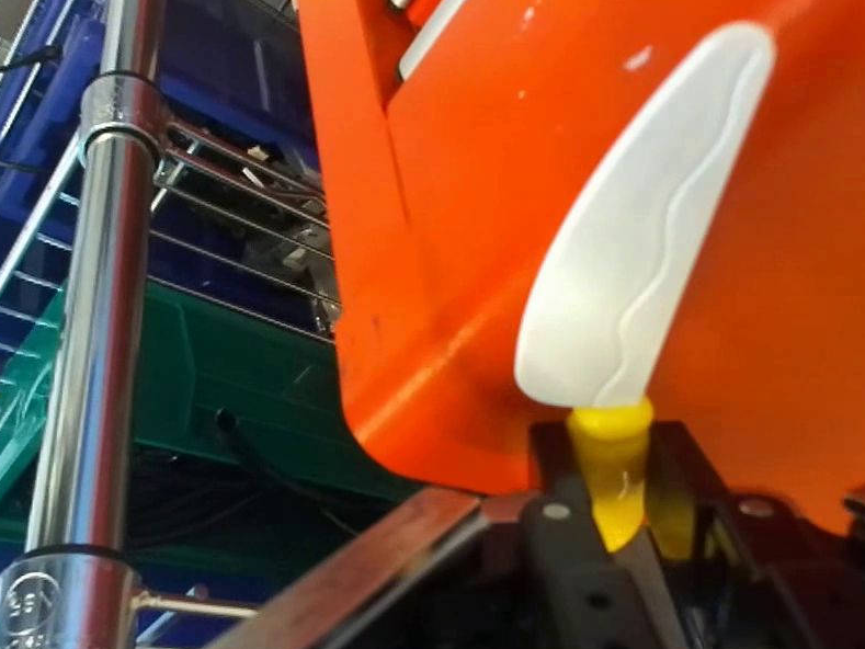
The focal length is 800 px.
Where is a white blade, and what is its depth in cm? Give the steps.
Pixel: (646, 239)
Edge pixels: (583, 187), (704, 235)
Size in the image = sqrt((704 - 583)^2 + (235 - 187)^2) = 130 px
Physical size ≈ 2.2 cm
Distance from the camera = focal length * physical size / size in the image = 800 * 2.2 / 130 = 13.5 cm
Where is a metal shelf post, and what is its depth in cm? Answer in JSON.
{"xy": [93, 360], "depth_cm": 25.3}
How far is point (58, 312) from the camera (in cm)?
39.2
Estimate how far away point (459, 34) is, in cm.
18.7
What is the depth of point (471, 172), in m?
0.167
